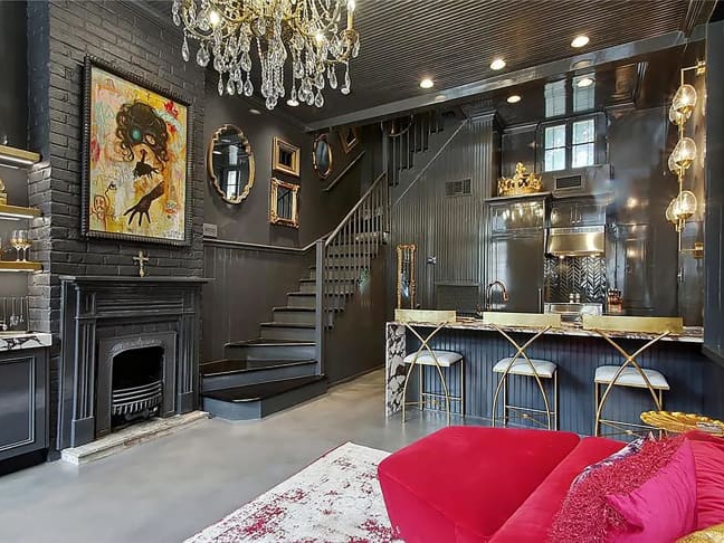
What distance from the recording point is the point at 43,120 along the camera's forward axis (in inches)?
131

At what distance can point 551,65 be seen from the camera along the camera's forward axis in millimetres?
4651

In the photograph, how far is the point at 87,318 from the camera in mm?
3405

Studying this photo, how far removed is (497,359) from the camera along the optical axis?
162 inches

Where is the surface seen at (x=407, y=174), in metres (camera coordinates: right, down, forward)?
(0.86, -1.82, 7.90)

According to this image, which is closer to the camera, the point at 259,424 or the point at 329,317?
the point at 259,424

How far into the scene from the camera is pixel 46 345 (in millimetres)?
3169

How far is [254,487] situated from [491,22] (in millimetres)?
4422

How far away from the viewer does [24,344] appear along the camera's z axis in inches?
120

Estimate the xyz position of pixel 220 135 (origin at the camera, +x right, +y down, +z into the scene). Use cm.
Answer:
(-179, -172, 536)

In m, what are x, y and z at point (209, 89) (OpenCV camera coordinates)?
(-1.85, -2.21, 5.15)

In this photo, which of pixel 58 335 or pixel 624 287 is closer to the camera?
pixel 58 335

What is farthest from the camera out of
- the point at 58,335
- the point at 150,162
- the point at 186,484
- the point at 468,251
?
the point at 468,251

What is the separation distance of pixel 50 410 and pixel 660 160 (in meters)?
7.88

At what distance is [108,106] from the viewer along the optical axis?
144 inches

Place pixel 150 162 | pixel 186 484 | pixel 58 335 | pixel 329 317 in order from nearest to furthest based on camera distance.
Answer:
pixel 186 484, pixel 58 335, pixel 150 162, pixel 329 317

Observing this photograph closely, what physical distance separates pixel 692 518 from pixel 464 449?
1.14m

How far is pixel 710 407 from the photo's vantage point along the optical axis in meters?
3.06

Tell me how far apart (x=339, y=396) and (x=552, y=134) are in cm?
550

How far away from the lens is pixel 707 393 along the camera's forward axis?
10.2ft

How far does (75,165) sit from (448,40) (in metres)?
3.65

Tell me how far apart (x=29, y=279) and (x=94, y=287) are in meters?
0.48

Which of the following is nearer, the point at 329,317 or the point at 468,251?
the point at 329,317
